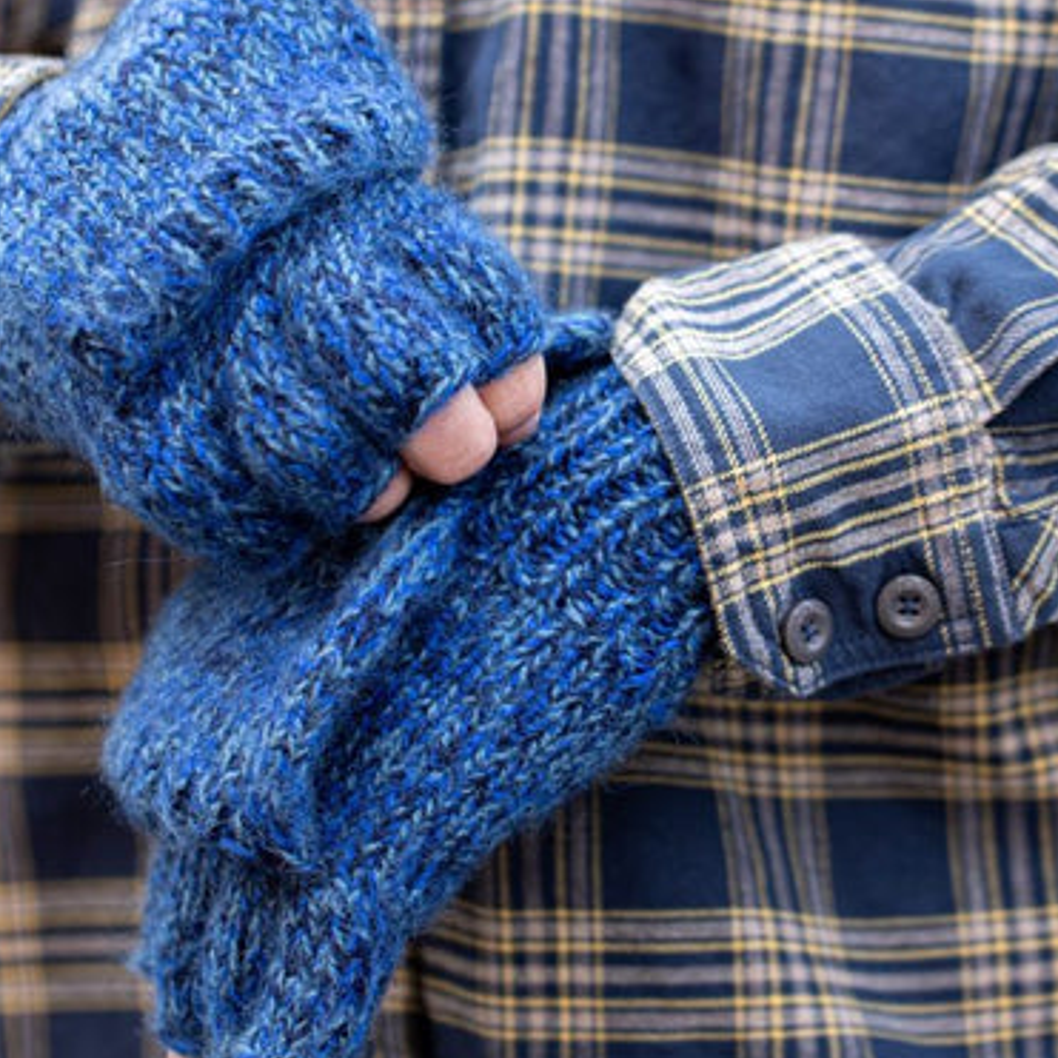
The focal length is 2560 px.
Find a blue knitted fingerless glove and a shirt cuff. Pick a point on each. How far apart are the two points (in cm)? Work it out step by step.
Blue knitted fingerless glove: at (392, 728), depth ≈ 52.6 cm
Shirt cuff: at (831, 466), depth ≈ 54.0 cm
Difference across the image ≈ 10.7 cm
Depth difference = 54.0 - 52.6 = 1.4 cm
Distance = √(difference across the image² + depth difference²) = √(10.7² + 1.4²) = 10.8 cm
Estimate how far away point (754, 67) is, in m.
0.606
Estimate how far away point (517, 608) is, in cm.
52.8
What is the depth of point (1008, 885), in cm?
60.8
